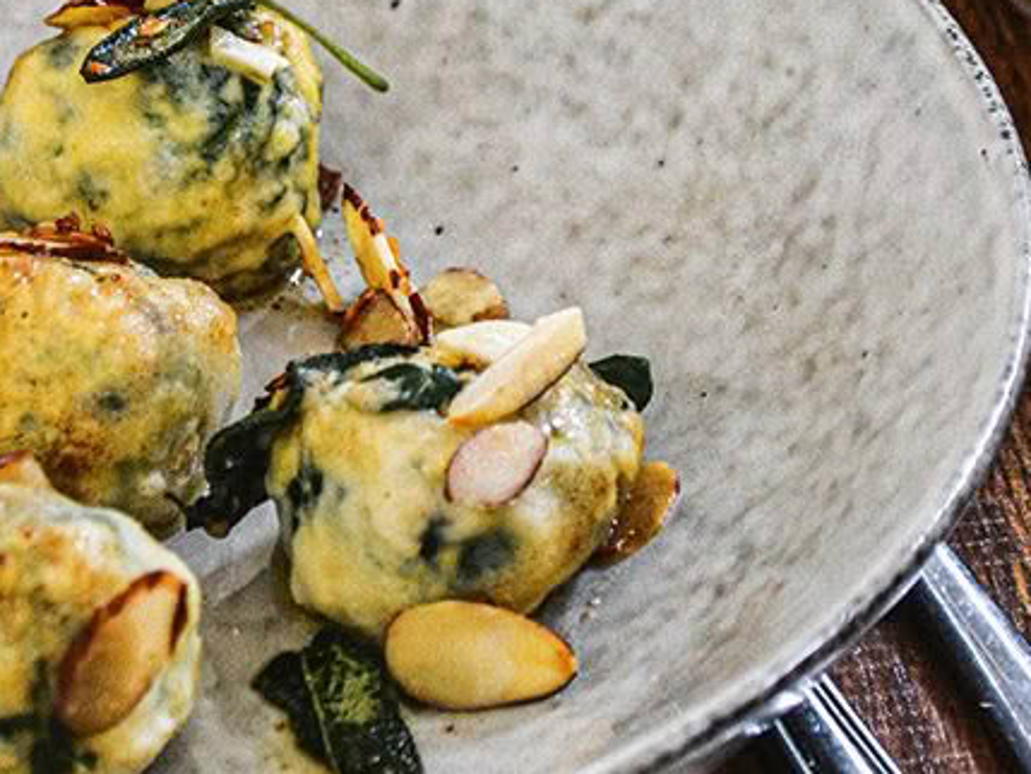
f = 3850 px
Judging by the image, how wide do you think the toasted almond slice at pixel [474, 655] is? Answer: about 0.5in
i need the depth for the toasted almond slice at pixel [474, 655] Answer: about 17.0in
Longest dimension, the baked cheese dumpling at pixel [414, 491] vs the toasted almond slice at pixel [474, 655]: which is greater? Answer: the baked cheese dumpling
